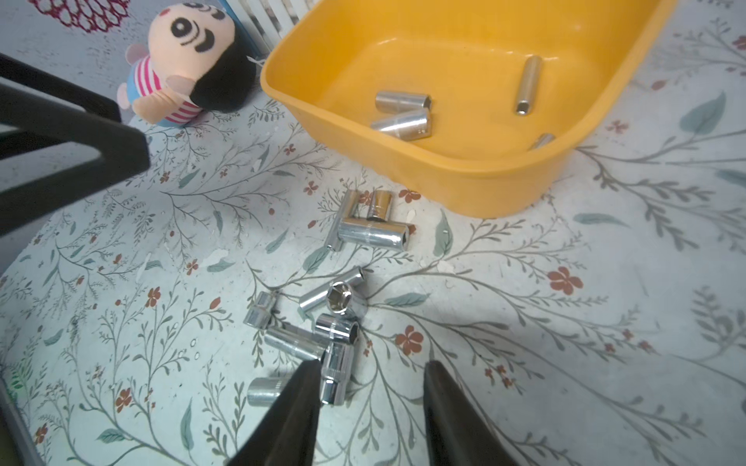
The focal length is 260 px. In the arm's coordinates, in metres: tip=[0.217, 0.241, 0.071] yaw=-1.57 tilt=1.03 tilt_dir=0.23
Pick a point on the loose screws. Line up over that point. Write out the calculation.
Loose screws: at (370, 233)
Where the gripper would land: (410, 382)
Offset right in the picture ≈ -0.018 m
Offset up in the picture ≈ 0.083 m
Picture right, in the arm's axes = (cos(yaw), sin(yaw)) = (cos(-1.57), sin(-1.57)) = (0.001, -1.000)
Picture up, in the arm's axes = (-sin(yaw), cos(yaw)) = (1.000, 0.001)
Move = offset right * picture right + offset up * picture up = -0.018 * (0.001, -1.000) + 0.083 * (1.000, 0.001) = (0.083, 0.018) m
Goal = tip + move = (0.217, 0.241) + (0.083, 0.018) = (0.300, 0.259) m
Length of the move = sqrt(0.083^2 + 0.018^2) = 0.085 m
Lined up before the move (within 0.02 m)? 0.085 >= 0.02, so no
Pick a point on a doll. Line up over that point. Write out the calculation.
Doll: at (190, 73)
Where the gripper would land: (410, 382)
Offset right in the picture ≈ -0.205 m
Offset up in the picture ≈ 0.274 m
Picture right, in the arm's axes = (cos(yaw), sin(yaw)) = (cos(-1.57), sin(-1.57)) = (0.001, -1.000)
Picture up, in the arm's axes = (-sin(yaw), cos(yaw)) = (1.000, 0.001)
Move = offset right * picture right + offset up * picture up = -0.205 * (0.001, -1.000) + 0.274 * (1.000, 0.001) = (0.274, 0.205) m
Goal = tip + move = (0.217, 0.241) + (0.274, 0.205) = (0.491, 0.446) m
Length of the move = sqrt(0.274^2 + 0.205^2) = 0.342 m
Lined up before the move (within 0.02 m)? 0.342 >= 0.02, so no
